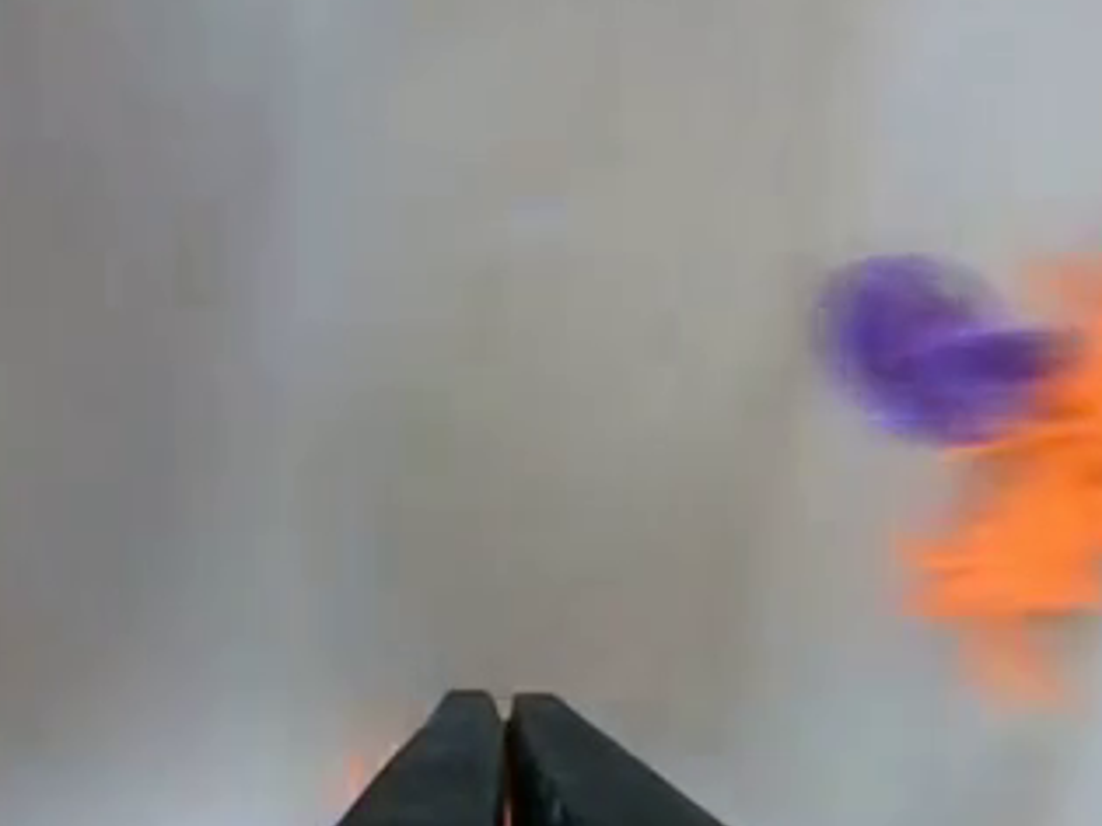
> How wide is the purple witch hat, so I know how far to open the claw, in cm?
Somewhere near 1.6 cm.
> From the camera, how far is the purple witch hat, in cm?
That's 11.7 cm.
